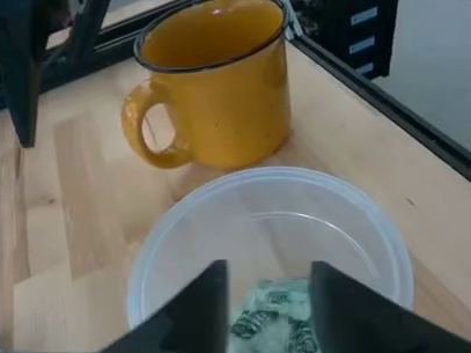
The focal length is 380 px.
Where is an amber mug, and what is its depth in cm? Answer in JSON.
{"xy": [221, 81], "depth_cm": 24.0}
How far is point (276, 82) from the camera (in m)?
0.26
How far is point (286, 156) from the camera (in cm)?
29.8
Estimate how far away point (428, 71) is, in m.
1.64
